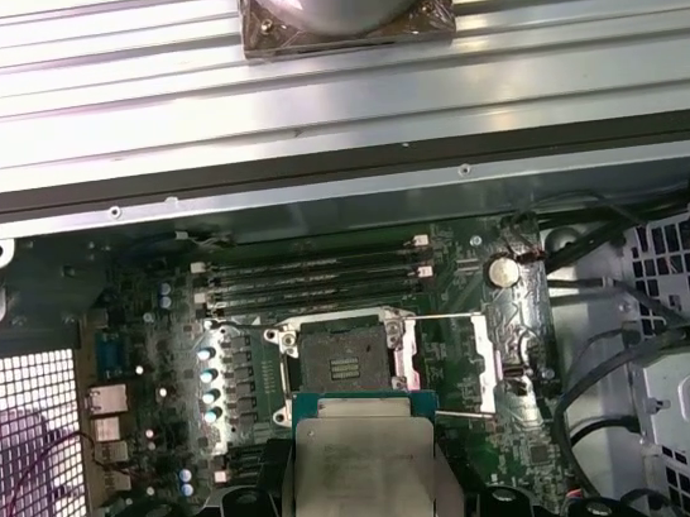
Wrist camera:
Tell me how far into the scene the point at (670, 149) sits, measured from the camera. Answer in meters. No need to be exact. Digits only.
0.20
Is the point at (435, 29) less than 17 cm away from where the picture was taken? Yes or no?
no
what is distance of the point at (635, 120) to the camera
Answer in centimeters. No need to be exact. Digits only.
20
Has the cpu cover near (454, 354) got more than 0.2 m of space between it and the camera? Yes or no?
yes
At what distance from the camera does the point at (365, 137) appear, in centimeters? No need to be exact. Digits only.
38
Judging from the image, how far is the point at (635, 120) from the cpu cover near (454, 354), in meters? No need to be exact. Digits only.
0.19
